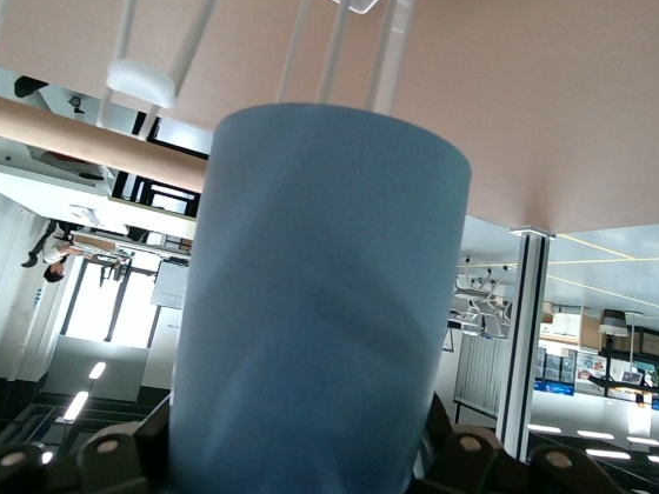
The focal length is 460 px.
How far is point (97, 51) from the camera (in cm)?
46.2
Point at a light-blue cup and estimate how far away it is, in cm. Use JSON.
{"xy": [323, 306], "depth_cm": 9.7}
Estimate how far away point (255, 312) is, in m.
0.098
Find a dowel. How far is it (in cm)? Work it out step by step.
Position in the image: (51, 125)
Edge pixels: (73, 156), (83, 122)
Size in pixels = sqrt((83 - 73)^2 + (156 - 122)^2) = 35 px
Actual size ≈ 1.3 cm
Distance from the camera = focal length * actual size / size in pixels = 460 * 1.3 / 35 = 17.1 cm
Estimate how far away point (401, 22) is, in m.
0.292
